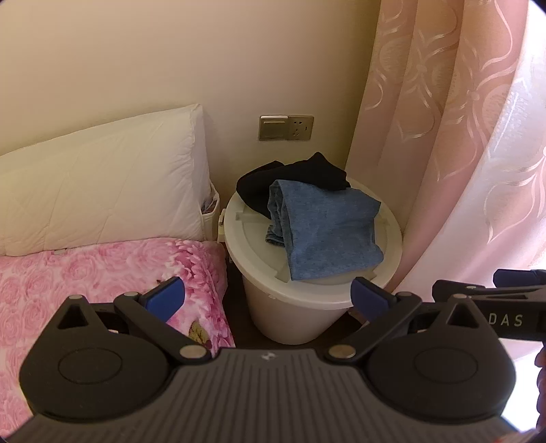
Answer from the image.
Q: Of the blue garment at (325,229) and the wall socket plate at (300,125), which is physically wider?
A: the blue garment
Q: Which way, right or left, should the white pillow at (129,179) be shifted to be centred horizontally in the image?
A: right
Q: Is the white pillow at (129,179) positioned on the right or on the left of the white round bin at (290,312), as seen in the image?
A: left
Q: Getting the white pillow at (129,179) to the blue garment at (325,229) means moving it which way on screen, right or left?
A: right
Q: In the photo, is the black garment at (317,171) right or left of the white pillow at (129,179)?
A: right
